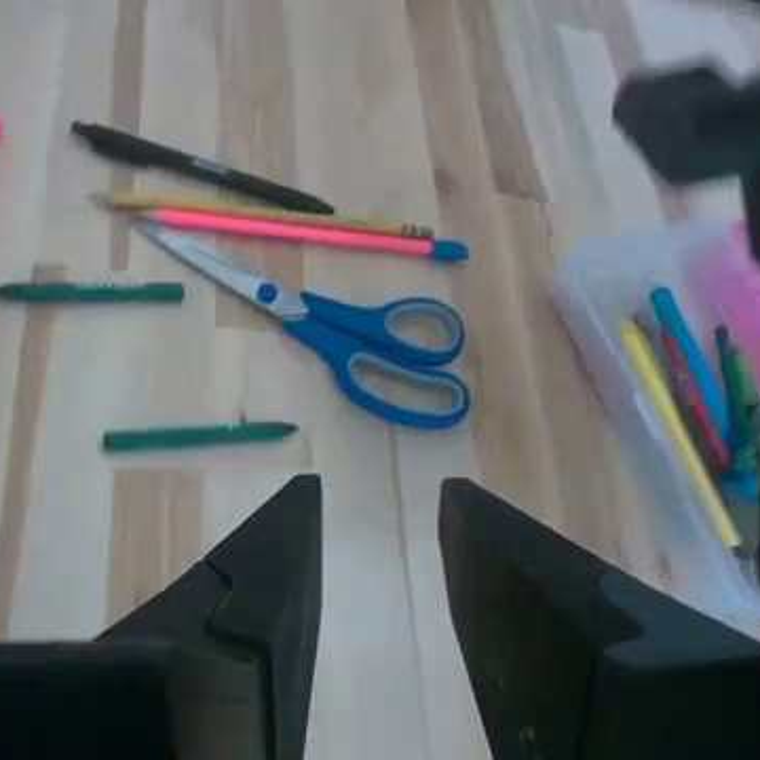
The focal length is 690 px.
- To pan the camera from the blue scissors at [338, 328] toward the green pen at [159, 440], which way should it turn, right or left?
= left
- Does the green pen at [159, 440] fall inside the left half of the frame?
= yes
